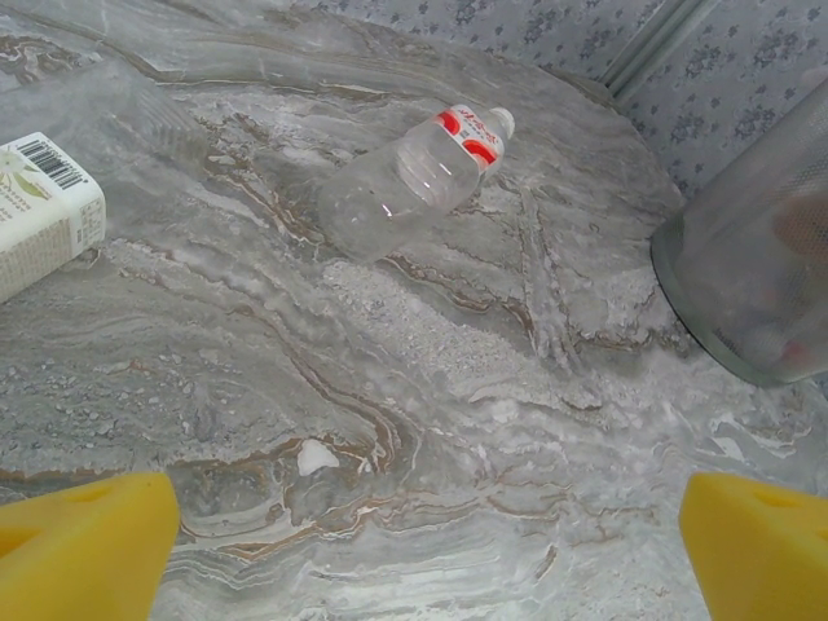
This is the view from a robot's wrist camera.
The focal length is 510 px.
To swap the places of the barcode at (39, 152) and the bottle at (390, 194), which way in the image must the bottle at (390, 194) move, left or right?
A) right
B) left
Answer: B) left
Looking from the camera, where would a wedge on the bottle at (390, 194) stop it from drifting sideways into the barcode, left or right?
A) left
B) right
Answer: A) left
